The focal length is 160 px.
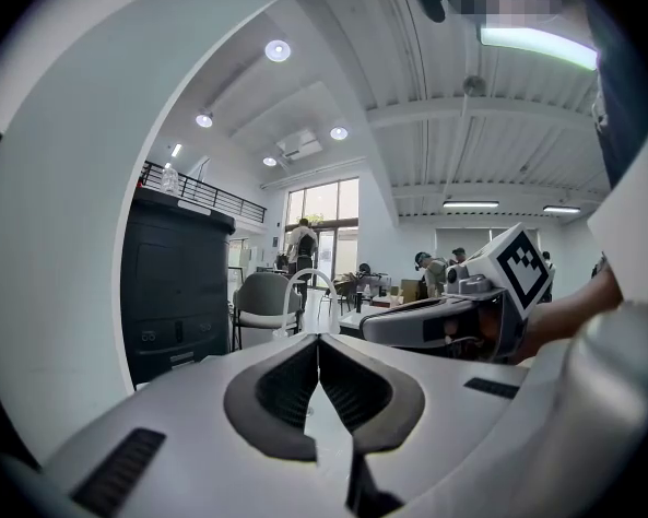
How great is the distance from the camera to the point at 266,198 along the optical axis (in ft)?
23.014

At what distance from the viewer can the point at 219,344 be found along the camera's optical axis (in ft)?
2.046

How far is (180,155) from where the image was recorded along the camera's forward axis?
3.791 metres

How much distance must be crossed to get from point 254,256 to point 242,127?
15.881 feet

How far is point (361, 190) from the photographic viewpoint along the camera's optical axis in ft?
16.636

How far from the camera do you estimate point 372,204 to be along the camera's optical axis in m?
4.949

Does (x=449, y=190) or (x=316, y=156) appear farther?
(x=316, y=156)

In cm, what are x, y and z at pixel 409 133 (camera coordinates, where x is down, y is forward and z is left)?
(-159.2, 167.7, -111.3)

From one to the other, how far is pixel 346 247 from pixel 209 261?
509.1cm

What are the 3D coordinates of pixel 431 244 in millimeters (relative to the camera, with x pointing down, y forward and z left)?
(-400, 4270, -3059)

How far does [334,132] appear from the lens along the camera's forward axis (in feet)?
13.186

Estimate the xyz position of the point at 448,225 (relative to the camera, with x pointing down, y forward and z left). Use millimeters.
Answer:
(-925, 4079, -3579)

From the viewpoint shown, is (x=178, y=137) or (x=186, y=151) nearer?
(x=178, y=137)

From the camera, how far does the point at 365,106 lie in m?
1.387

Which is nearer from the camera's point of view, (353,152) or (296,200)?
(353,152)

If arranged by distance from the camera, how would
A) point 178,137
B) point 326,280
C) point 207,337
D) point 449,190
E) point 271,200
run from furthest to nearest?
point 271,200, point 178,137, point 449,190, point 207,337, point 326,280

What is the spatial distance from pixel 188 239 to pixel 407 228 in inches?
199.34

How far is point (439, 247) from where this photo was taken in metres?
4.321

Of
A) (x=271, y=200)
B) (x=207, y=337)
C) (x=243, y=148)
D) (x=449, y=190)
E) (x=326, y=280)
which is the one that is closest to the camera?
(x=326, y=280)

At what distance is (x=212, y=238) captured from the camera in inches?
23.66

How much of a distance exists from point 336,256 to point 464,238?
161.33 inches

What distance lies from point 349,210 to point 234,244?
5000 millimetres

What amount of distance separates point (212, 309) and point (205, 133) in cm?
640.6
